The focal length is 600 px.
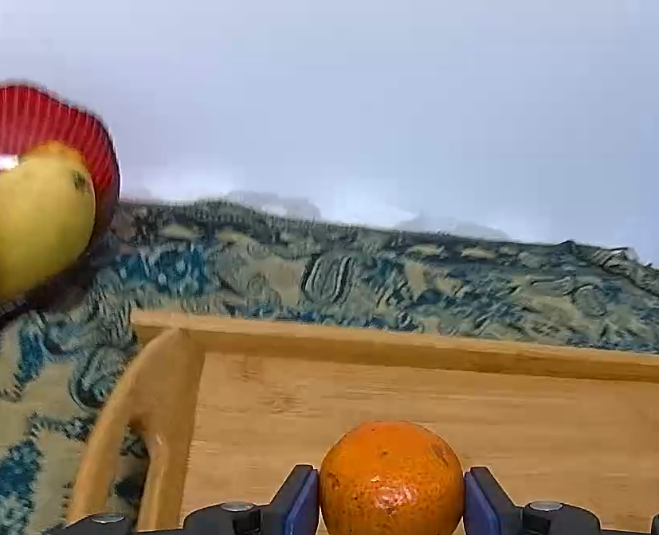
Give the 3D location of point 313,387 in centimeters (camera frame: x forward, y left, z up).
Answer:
(30.9, 0.9, -6.3)

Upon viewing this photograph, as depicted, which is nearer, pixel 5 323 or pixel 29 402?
pixel 29 402

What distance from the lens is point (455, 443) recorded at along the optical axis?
0.284m

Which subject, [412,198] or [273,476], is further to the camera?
[412,198]

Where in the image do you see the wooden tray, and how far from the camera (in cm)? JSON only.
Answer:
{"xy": [421, 351], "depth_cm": 32.8}

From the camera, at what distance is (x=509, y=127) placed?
579mm

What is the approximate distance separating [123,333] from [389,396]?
15.1cm

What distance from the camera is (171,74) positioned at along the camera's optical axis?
0.538 m

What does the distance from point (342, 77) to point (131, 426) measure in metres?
0.407

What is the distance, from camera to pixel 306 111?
564 millimetres

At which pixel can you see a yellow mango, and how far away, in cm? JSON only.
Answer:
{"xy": [36, 228], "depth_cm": 32.5}

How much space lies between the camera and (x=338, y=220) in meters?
0.614

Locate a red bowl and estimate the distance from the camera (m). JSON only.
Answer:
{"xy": [24, 113], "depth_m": 0.425}

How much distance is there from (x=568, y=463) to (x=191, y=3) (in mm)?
487

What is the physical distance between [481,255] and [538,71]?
0.204m

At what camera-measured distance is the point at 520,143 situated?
58.7cm

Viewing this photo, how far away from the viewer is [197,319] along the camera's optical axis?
0.319 meters

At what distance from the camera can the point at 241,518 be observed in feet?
0.332

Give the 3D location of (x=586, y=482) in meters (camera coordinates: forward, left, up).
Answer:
(0.268, -0.130, -0.108)

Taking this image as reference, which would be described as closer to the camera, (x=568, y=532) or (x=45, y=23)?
(x=568, y=532)
